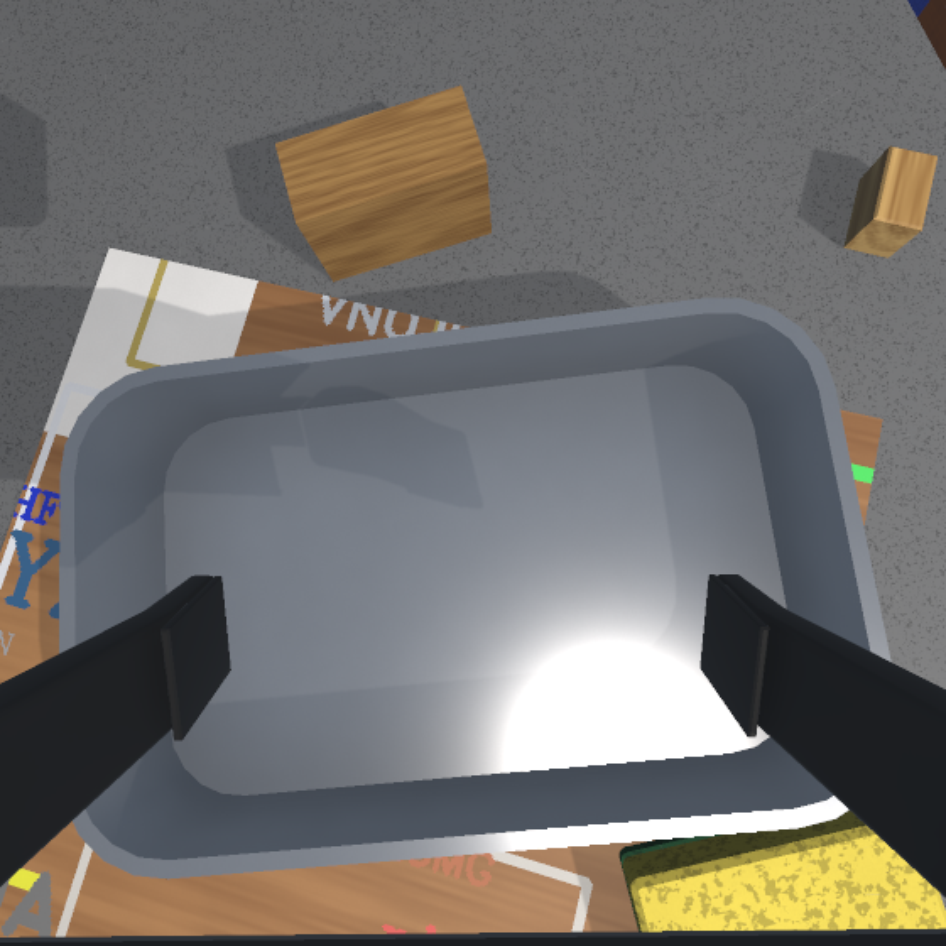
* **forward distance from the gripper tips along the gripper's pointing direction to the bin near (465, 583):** 0.08 m
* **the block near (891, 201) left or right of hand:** right
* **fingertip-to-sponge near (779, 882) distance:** 0.13 m
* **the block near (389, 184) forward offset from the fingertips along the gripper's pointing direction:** 0.09 m
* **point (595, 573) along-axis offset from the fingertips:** 0.08 m
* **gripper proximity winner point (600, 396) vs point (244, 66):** point (600, 396)
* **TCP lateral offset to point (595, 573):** 0.05 m to the right
